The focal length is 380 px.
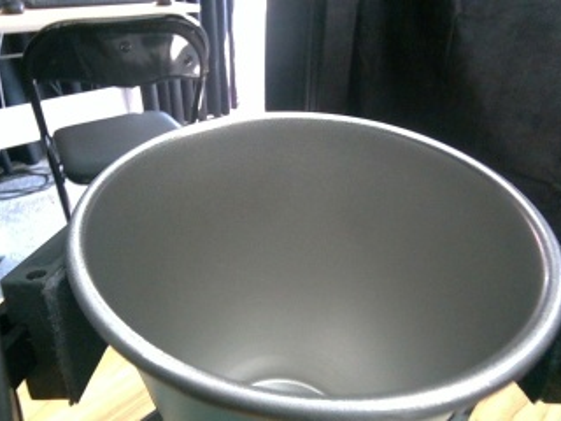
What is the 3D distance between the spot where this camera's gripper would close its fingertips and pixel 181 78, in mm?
948

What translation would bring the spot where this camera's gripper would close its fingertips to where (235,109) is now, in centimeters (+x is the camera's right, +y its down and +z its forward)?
(-29.2, -65.4, 231.5)

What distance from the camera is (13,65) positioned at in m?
1.50

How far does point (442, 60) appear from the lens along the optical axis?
46.71 inches

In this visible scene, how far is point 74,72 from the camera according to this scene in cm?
83.1

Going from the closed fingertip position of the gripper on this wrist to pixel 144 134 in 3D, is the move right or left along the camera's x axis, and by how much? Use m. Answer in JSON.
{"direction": "left", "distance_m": 0.402}

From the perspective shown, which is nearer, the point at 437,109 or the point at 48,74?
the point at 48,74

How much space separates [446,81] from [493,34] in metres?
0.17

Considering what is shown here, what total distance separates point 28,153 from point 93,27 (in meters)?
1.25

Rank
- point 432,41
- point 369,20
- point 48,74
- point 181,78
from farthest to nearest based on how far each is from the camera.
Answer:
point 369,20, point 432,41, point 181,78, point 48,74

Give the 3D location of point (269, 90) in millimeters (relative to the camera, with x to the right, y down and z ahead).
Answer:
(-44, -442, 1402)

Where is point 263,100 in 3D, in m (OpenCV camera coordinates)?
(-0.065, -0.411, 1.429)

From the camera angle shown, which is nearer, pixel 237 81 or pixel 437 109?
pixel 437 109

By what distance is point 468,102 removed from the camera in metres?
1.17

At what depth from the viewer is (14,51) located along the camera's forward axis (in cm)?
142.9

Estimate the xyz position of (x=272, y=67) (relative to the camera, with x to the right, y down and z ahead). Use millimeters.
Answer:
(-30, -510, 1360)

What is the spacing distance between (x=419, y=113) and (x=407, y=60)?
175mm

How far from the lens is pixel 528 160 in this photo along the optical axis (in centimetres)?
109.8

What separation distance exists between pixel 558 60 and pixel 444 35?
0.30 m

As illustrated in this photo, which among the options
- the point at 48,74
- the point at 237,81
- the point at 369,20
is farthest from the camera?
the point at 237,81

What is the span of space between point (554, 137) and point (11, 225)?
1.84 m

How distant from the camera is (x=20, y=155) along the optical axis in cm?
174.1

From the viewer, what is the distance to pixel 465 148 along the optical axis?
1214 mm

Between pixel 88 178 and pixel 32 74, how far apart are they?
0.26 meters

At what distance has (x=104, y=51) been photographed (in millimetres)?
840

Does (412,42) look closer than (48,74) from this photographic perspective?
No
